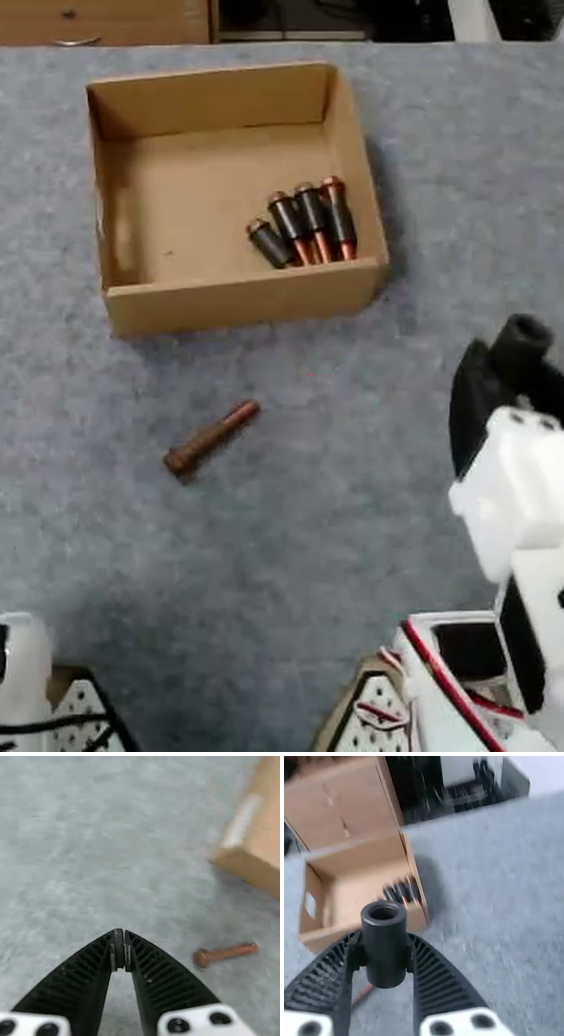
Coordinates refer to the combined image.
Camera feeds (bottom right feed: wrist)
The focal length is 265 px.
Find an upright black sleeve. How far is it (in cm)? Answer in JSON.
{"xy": [384, 930], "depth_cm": 11.0}
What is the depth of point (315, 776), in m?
1.042
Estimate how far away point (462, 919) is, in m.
0.400
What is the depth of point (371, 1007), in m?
0.365
